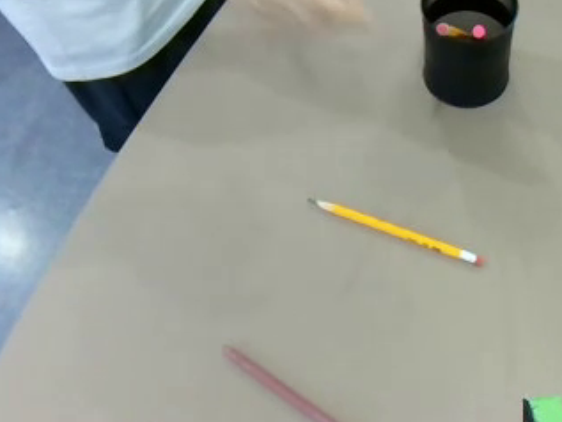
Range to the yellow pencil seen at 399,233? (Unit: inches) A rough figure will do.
Approximately 21 inches.
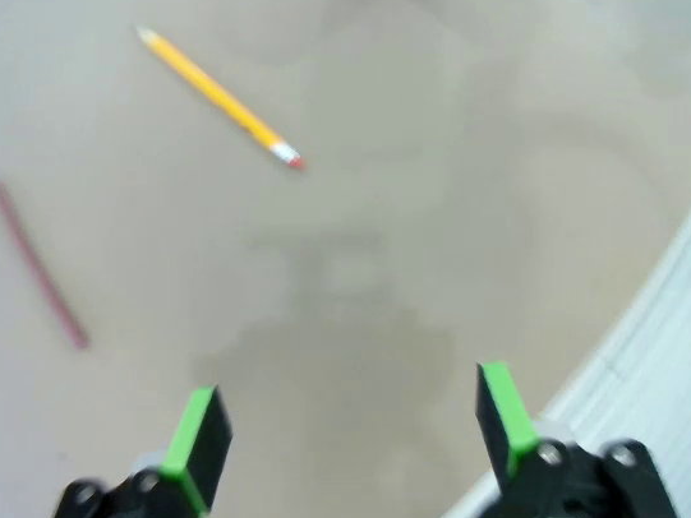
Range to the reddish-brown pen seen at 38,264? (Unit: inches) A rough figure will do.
Approximately 10 inches.
